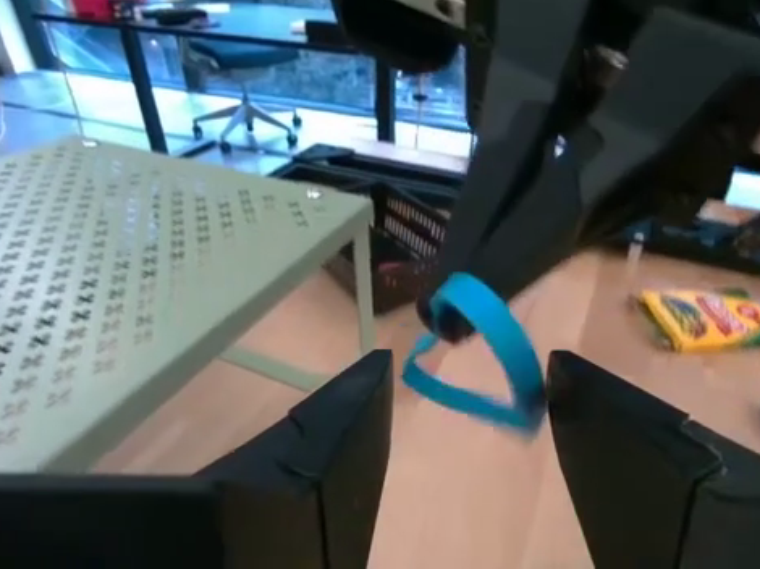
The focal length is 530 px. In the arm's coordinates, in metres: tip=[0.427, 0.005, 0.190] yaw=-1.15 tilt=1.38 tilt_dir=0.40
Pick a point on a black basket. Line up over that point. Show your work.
Black basket: pixel (406, 231)
Spot straight below the gripper: (468, 374)
Error right in the picture ≈ -0.014 m
Error up in the picture ≈ 0.394 m
Picture right, in the arm's axes = (cos(yaw), sin(yaw)) = (cos(-1.15), sin(-1.15)) = (0.408, -0.913)
Picture up, in the arm's axes = (-sin(yaw), cos(yaw)) = (0.913, 0.408)
Move = error right × picture right + error up × picture up = -0.014 × (0.408, -0.913) + 0.394 × (0.913, 0.408) = (0.354, 0.174) m
New position = tip + move = (0.427, 0.005) + (0.354, 0.174) = (0.781, 0.179) m
Length of the move = √(0.354² + 0.174²) = 0.394 m
Lined up already (within 0.02 m)? 0.394 ≥ 0.02, so no
